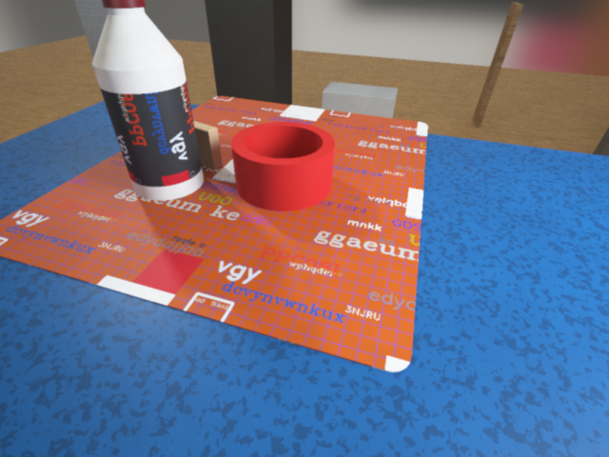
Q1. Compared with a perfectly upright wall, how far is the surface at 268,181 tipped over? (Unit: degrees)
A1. 0

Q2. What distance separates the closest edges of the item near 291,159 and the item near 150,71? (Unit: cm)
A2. 4

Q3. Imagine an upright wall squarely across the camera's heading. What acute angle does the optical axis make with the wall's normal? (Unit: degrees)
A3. 38

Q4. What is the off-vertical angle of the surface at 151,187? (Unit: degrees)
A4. 1

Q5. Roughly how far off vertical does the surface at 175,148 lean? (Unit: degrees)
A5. 0

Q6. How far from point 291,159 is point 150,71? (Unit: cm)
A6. 13

